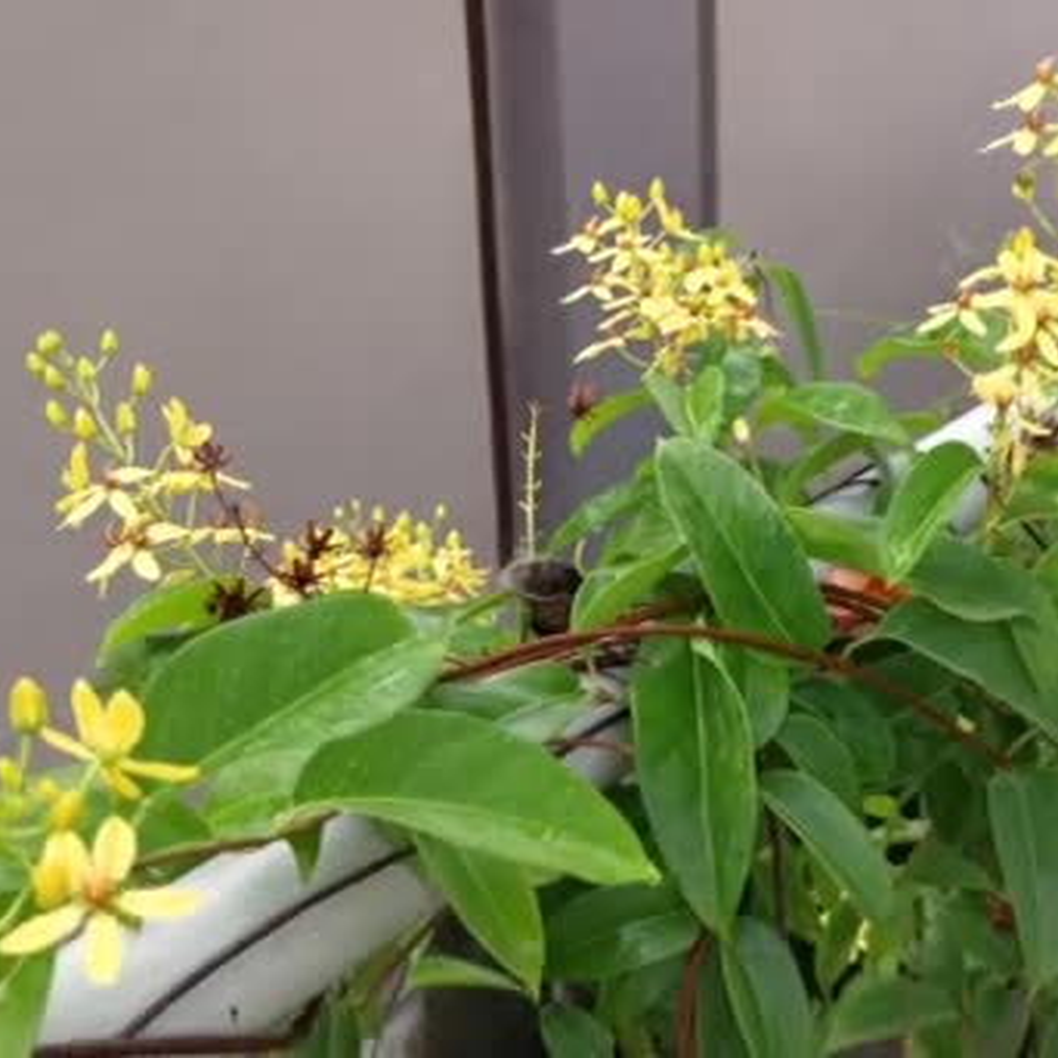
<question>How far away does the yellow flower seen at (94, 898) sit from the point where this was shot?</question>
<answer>Approx. 50.0 cm.</answer>
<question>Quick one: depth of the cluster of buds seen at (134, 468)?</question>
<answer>Approx. 74.3 cm.</answer>
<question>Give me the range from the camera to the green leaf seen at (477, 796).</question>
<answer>Approx. 56.8 cm.</answer>
